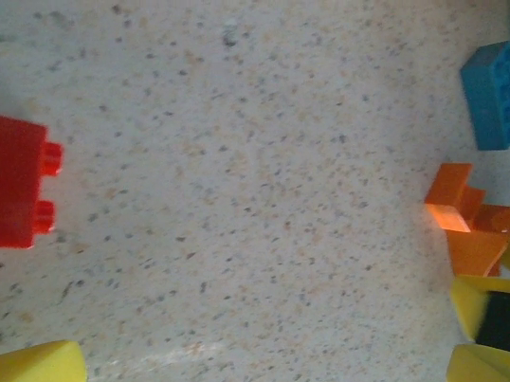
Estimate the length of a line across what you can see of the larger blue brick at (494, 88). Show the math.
Physical size ≈ 6.9 cm
Endpoints: (487, 45), (504, 149)
Size in the image = √((504 − 487)² + (149 − 45)²) = 105 px
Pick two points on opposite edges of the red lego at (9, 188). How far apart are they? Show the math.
Physical size ≈ 3.1 cm
Endpoints: (9, 118), (9, 246)
Size in the image = 246 − 118 = 128 px
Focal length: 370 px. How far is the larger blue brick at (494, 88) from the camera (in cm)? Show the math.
Distance from the camera = focal length × physical size ÷ size in the image = 370 × 6.9 ÷ 105 = 24.3 cm
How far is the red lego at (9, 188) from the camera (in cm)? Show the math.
Distance from the camera = focal length × physical size ÷ size in the image = 370 × 3.1 ÷ 128 = 9.0 cm
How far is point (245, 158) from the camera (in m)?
0.146
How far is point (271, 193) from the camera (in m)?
0.157
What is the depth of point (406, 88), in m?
0.204
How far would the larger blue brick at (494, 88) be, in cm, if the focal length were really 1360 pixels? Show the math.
Distance from the camera = focal length × physical size ÷ size in the image = 1360 × 6.9 ÷ 105 = 89.4 cm
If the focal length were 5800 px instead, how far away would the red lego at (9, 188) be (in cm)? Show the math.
Distance from the camera = focal length × physical size ÷ size in the image = 5800 × 3.1 ÷ 128 = 140.5 cm
